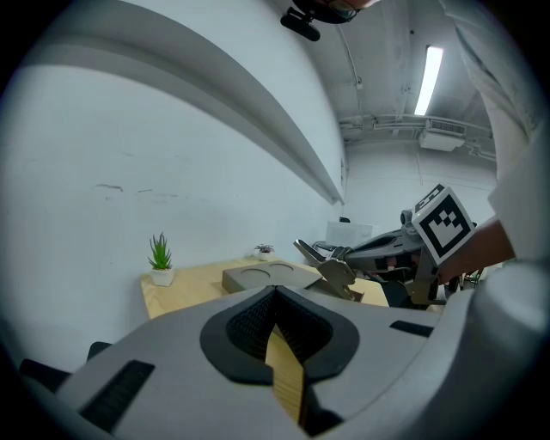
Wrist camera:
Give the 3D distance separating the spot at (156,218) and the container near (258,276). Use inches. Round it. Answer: 14 inches
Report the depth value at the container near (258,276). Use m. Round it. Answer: 0.33 metres
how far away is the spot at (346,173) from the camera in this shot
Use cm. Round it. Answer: 297 centimetres
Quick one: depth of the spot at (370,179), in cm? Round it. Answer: 264 centimetres
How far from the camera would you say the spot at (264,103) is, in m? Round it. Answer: 0.50 metres
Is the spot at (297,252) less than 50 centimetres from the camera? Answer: No
